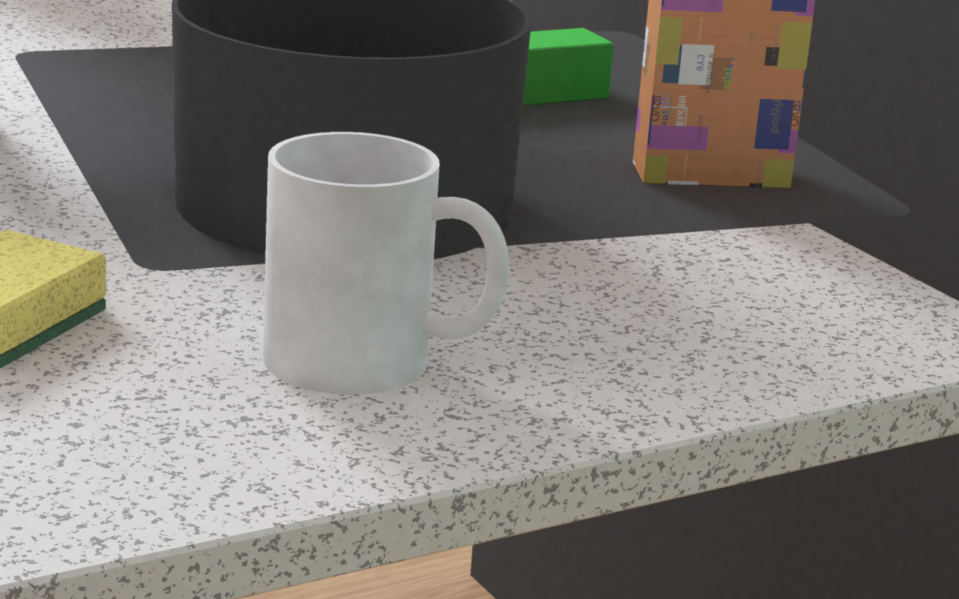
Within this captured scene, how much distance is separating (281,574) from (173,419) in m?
0.111

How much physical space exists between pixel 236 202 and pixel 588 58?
38.0 cm

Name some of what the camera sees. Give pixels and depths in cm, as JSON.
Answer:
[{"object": "mug", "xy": [361, 262], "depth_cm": 91.3}]

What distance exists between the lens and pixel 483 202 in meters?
1.115

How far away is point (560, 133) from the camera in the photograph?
1.328 meters

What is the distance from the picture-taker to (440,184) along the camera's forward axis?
108.6 centimetres

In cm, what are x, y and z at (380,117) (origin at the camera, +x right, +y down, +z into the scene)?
(-5.2, -9.4, 105.6)

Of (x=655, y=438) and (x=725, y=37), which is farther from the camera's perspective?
(x=725, y=37)

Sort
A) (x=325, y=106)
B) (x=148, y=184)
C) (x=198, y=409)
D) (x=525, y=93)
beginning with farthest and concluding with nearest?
1. (x=525, y=93)
2. (x=148, y=184)
3. (x=325, y=106)
4. (x=198, y=409)

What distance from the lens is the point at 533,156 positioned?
4.197ft

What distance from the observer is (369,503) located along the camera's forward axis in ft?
2.760

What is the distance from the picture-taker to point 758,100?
4.036 feet

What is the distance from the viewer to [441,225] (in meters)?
1.097

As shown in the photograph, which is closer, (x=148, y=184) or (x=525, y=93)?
(x=148, y=184)

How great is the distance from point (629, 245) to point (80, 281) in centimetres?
32.2

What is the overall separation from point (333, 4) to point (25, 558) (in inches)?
20.98

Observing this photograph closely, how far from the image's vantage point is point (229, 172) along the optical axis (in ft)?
3.564

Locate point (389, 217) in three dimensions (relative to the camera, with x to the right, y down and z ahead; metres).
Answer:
(-0.040, -0.037, 0.909)
